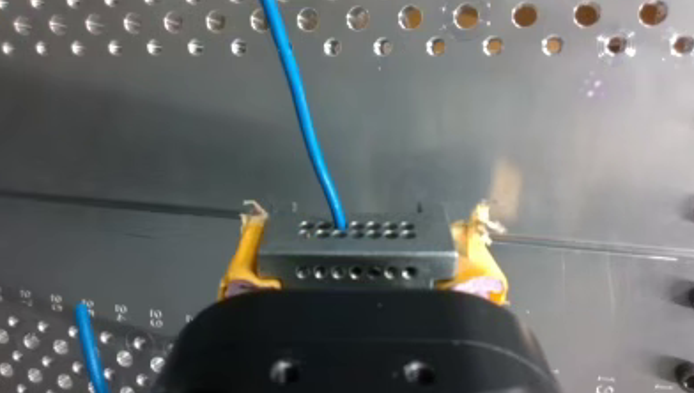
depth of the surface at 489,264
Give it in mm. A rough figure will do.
Close to 120 millimetres.
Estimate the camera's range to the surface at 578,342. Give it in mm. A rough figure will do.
Around 202 millimetres.
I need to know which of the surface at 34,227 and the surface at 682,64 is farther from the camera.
The surface at 34,227 sits farther back.
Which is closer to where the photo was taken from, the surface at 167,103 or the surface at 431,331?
That's the surface at 431,331.
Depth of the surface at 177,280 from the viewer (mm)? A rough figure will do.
About 252 millimetres from the camera.
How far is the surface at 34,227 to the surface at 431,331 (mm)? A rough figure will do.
roughly 257 millimetres
